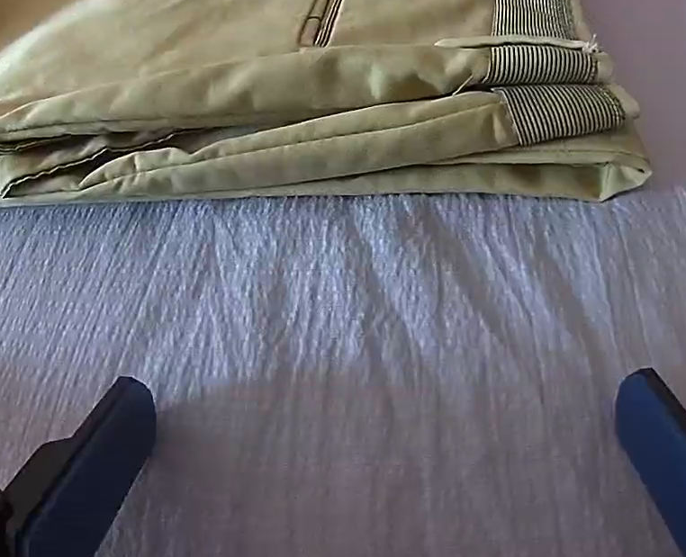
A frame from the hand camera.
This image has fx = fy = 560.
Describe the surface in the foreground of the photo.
It is a wrinkled, textured cloth in a pale lilac-grey colour.
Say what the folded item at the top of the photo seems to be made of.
woven fabric, perhaps cotton
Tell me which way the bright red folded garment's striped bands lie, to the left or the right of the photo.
The striped bands are on the right, but the folded garment is khaki, not bright red.
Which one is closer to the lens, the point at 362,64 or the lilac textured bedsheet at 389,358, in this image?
lilac textured bedsheet at 389,358
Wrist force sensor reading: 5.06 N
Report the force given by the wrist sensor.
The wrist sensor gives a force of 5.06 N.
